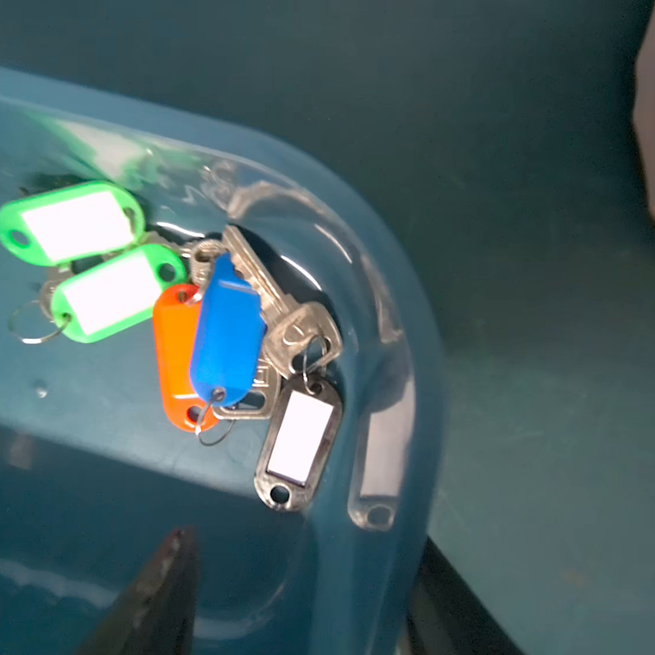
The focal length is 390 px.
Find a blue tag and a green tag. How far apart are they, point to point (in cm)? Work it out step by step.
Blue tag: at (231, 325), depth ≈ 12.7 cm
Green tag: at (63, 225), depth ≈ 12.4 cm
Difference in the image plane ≈ 6.0 cm
Depth difference = 12.7 − 12.4 = 0.3 cm
Distance = √(difference in the image plane² + depth difference²) = √(6.0² + 0.3²) = 6.0 cm
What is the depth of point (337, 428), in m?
0.14
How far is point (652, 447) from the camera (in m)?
0.13
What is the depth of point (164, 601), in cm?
7.5
